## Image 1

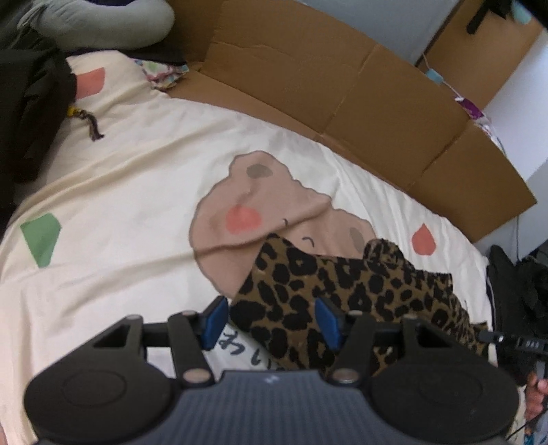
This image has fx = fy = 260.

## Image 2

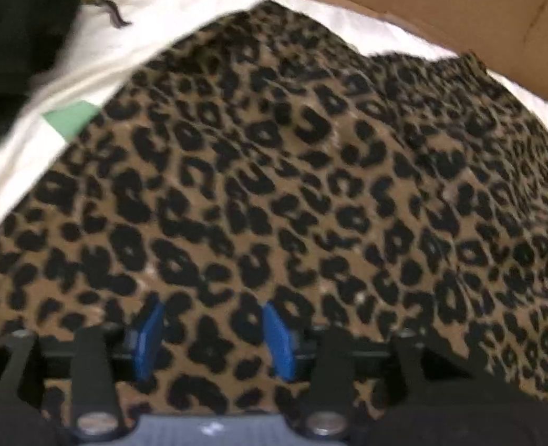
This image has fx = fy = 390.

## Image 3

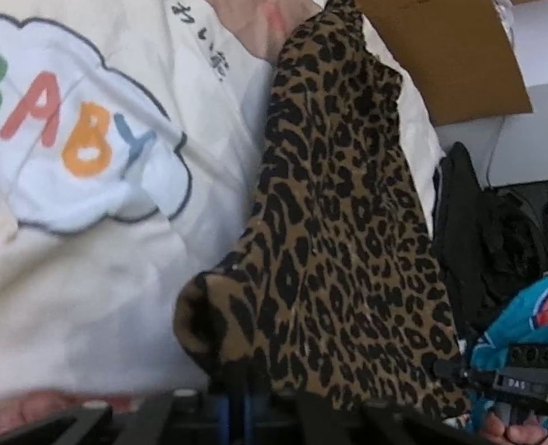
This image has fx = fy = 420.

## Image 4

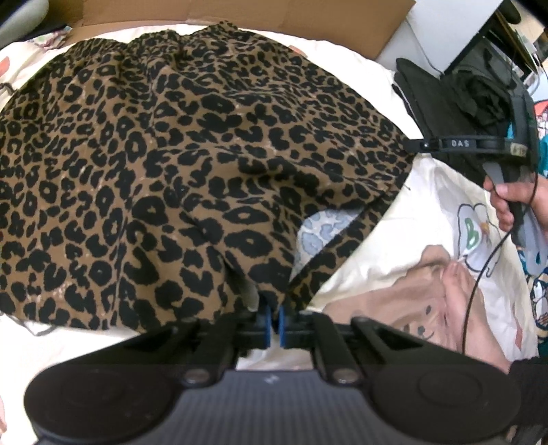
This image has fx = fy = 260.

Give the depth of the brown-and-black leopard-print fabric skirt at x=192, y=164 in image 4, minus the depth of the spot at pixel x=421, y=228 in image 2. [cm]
-3.9 cm

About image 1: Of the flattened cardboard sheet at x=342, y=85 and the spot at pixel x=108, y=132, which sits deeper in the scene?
The flattened cardboard sheet at x=342, y=85

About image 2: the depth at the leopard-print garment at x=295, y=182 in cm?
26.8 cm

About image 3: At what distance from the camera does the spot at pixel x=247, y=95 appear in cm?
31.8 cm

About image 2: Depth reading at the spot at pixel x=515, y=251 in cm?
25.5 cm

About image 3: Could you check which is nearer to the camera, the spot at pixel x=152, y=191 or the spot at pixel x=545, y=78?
The spot at pixel x=152, y=191

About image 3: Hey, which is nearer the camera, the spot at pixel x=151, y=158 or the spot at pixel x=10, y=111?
The spot at pixel x=10, y=111

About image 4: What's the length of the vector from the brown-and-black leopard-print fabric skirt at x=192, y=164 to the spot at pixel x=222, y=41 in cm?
25.1 cm

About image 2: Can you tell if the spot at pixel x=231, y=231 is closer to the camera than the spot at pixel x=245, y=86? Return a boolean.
True

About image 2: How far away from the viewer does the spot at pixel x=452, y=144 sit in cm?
27.7 cm

